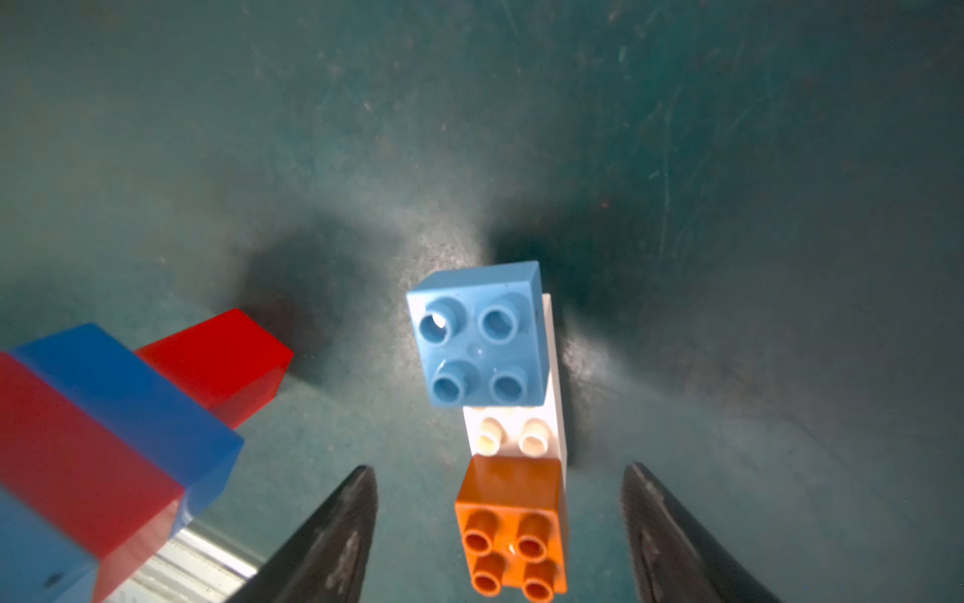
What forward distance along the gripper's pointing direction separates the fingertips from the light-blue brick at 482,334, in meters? 0.008 m
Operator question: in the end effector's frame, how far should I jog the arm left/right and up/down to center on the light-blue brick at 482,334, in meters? left by 0.002 m; up by 0.043 m
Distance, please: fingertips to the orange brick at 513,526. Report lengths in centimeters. 1.6 cm
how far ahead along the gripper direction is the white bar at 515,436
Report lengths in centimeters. 1.7 cm
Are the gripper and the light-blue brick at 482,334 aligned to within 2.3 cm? no
